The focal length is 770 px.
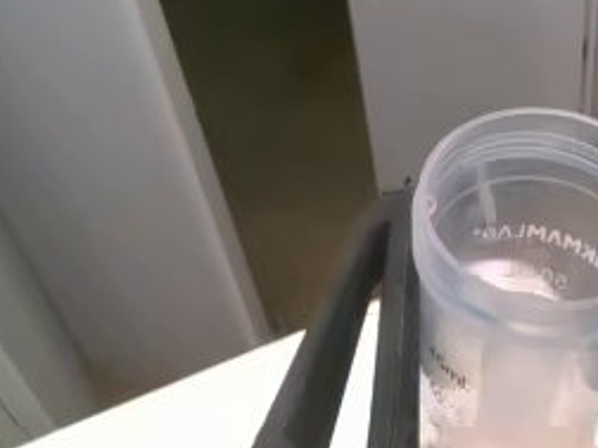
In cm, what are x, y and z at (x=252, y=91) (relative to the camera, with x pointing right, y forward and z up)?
(-9.8, 189.5, 31.3)

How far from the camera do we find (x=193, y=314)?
42.11 inches

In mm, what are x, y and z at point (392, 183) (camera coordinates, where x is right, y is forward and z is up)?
(179, 1437, 75)

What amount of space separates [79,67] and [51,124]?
9.9 centimetres

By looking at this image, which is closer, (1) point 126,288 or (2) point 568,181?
(2) point 568,181

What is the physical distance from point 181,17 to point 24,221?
130.3cm

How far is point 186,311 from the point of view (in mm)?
1070

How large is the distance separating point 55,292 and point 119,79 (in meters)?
0.415

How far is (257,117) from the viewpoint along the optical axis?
1.804 metres

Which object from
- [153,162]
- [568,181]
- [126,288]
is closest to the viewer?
[568,181]

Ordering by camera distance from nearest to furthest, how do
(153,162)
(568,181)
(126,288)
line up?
(568,181), (153,162), (126,288)

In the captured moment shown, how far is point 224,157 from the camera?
1.713m

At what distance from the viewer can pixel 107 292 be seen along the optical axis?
3.616 ft

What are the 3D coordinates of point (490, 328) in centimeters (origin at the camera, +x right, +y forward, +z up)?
(2.5, 9.6, -1.3)

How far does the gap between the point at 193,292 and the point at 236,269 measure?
0.243 feet

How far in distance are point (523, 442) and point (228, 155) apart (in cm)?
162.4

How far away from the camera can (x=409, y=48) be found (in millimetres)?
1271

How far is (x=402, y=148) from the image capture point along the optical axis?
4.558 feet

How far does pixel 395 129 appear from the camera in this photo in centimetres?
136.4

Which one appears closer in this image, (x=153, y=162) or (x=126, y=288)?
(x=153, y=162)

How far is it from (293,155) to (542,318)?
1594 millimetres

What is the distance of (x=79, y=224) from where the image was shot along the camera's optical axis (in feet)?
3.351
